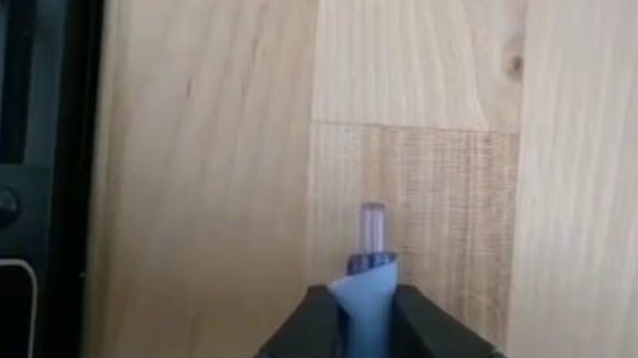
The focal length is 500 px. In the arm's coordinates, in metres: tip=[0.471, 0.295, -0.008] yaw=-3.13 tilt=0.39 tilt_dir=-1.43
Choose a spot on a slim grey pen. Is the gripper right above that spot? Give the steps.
Slim grey pen: pixel (364, 296)
Spot straight below the gripper: (370, 311)
Error right in the image: about -0.001 m
Error up in the image: about 0.005 m
Image right, in the arm's axes = (cos(yaw), sin(yaw)) = (cos(-3.13), sin(-3.13)) = (-1.000, -0.012)
Image up, in the arm's axes = (-sin(yaw), cos(yaw)) = (0.012, -1.000)
Move = error right * image right + error up * image up = -0.001 * (-1.000, -0.012) + 0.005 * (0.012, -1.000) = (0.001, -0.005) m
Goal = tip + move = (0.471, 0.295) + (0.001, -0.005) = (0.472, 0.290) m
Length of the move = sqrt(0.001^2 + (-0.005)^2) = 0.005 m
Lined up (within 0.02 m)? 0.005 < 0.02, so yes
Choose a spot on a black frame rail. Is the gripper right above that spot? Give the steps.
Black frame rail: pixel (45, 133)
Spot straight below the gripper: (370, 311)
Error right in the image: about -0.067 m
Error up in the image: about 0.038 m
Image right, in the arm's axes = (cos(yaw), sin(yaw)) = (cos(-3.13), sin(-3.13)) = (-1.000, -0.012)
Image up, in the arm's axes = (-sin(yaw), cos(yaw)) = (0.012, -1.000)
Move = error right * image right + error up * image up = -0.067 * (-1.000, -0.012) + 0.038 * (0.012, -1.000) = (0.067, -0.037) m
Goal = tip + move = (0.471, 0.295) + (0.067, -0.037) = (0.538, 0.258) m
Length of the move = sqrt(0.067^2 + (-0.037)^2) = 0.077 m
Lined up (within 0.02 m)? 0.077 >= 0.02, so no
